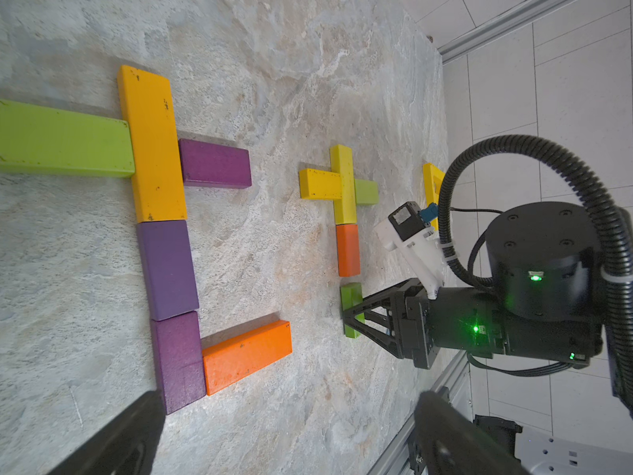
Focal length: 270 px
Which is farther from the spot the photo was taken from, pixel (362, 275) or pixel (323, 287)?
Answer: Pixel (362, 275)
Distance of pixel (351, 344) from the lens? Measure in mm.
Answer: 341 millimetres
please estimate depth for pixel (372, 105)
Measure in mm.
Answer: 422 millimetres
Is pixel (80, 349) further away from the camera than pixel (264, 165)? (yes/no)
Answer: No
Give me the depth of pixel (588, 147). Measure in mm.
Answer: 626 millimetres
